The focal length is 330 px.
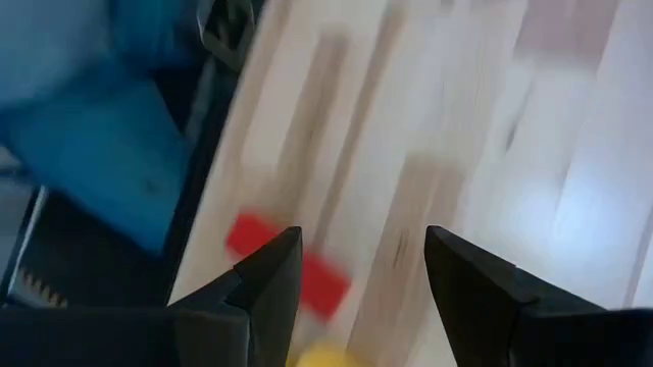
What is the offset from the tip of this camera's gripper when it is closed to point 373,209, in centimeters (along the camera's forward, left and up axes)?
(10.7, -1.7, 0.3)

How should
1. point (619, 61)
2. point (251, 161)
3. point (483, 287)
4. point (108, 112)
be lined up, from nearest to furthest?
point (483, 287), point (619, 61), point (251, 161), point (108, 112)

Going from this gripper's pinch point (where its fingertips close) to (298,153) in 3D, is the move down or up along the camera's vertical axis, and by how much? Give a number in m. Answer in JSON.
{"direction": "up", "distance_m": 0.042}

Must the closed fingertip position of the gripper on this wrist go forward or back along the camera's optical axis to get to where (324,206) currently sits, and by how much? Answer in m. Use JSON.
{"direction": "forward", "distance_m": 0.117}

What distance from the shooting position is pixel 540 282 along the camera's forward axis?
0.067 metres

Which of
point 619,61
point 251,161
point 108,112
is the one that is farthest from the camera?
point 108,112

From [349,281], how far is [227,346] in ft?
0.550

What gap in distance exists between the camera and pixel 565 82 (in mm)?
191

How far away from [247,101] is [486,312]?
0.230 meters

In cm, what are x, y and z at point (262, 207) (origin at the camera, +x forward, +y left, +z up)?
(24.1, 5.0, -1.6)

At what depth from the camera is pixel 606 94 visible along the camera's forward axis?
18.4 cm

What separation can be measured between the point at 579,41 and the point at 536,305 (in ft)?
0.660

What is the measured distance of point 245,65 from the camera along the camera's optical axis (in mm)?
259

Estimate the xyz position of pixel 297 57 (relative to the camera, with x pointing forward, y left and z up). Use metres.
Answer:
(0.248, 0.026, 0.096)

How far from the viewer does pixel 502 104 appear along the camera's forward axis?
200mm

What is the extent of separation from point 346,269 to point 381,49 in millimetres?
152

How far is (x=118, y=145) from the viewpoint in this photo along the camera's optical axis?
56.8cm

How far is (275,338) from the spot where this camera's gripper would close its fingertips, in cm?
4.3

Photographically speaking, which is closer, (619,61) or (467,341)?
(467,341)

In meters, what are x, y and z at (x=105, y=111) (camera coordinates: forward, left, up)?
(0.575, 0.398, 0.130)

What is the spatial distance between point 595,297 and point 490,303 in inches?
6.03

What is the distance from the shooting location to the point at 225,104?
262mm

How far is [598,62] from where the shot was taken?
7.36 inches

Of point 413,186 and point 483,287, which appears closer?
point 483,287

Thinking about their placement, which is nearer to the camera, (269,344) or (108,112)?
(269,344)

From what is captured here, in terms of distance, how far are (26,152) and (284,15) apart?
2.068 feet

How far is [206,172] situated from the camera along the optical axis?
0.260 m
